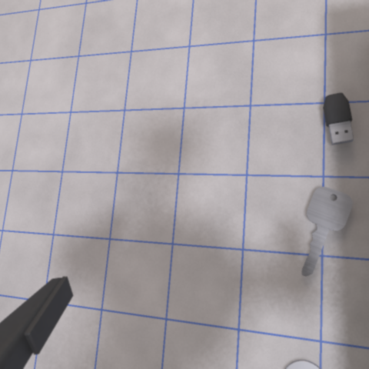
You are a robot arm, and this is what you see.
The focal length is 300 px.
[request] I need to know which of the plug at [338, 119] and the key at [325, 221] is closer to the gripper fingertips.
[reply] The key
